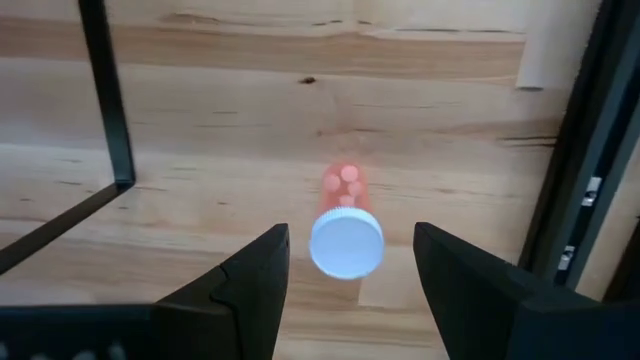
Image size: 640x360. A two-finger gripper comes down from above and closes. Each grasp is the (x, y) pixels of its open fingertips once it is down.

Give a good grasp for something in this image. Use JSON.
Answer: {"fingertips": [[291, 213], [399, 207]]}

